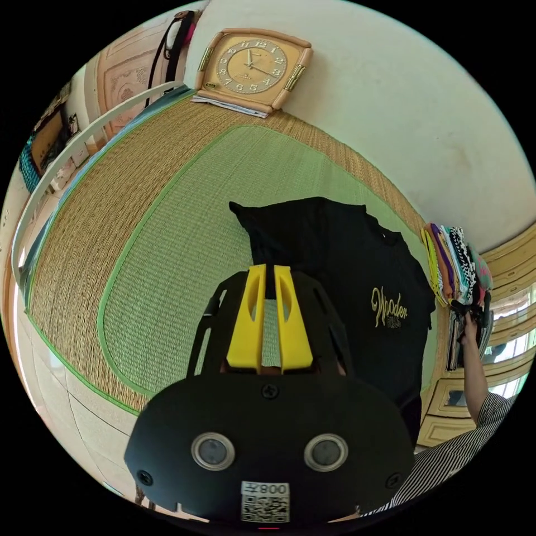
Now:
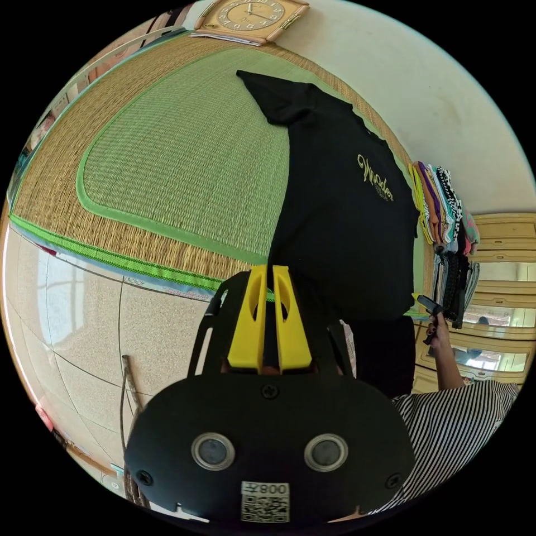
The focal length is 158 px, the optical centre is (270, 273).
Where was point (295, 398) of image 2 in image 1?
on the gripper
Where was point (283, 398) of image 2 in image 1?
on the gripper
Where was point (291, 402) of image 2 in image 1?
on the gripper
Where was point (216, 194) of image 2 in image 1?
hidden
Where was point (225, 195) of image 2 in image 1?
hidden
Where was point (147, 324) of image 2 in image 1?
hidden
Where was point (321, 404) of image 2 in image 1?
on the gripper
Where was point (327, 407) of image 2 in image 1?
on the gripper
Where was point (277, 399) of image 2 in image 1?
on the gripper
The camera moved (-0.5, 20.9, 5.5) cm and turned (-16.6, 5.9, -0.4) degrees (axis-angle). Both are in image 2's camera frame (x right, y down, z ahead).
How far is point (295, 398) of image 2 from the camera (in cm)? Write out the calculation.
In image 1: it moves with the camera, so can't triangulate
Depth ≈ 4.4 cm
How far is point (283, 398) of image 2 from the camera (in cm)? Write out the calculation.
In image 1: it moves with the camera, so can't triangulate
Depth ≈ 4.5 cm
